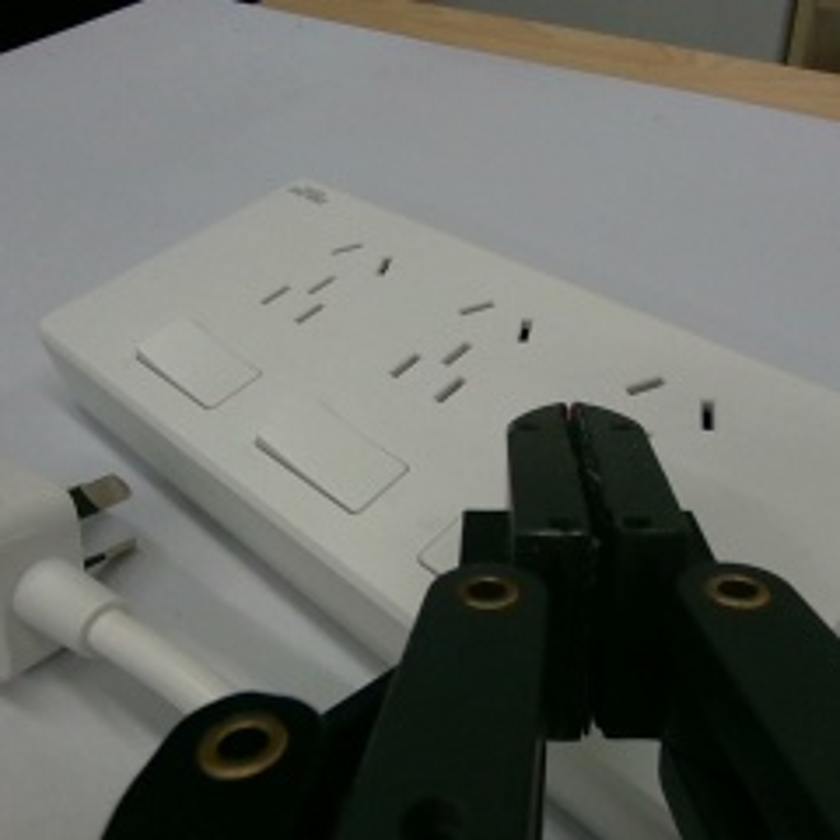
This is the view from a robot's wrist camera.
depth reading for the flat rocker switch located at (x=330, y=453): 0.14 meters.
